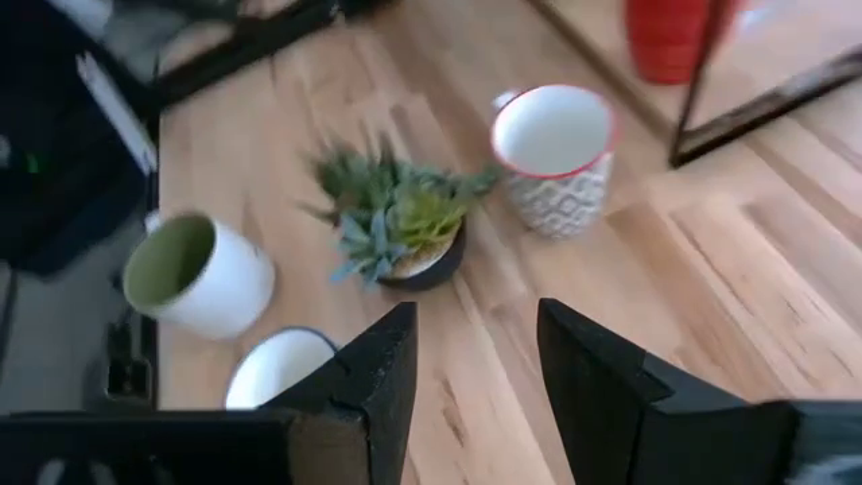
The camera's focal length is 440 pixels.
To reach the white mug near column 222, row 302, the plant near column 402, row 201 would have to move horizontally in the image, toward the left.
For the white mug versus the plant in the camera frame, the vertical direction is down.
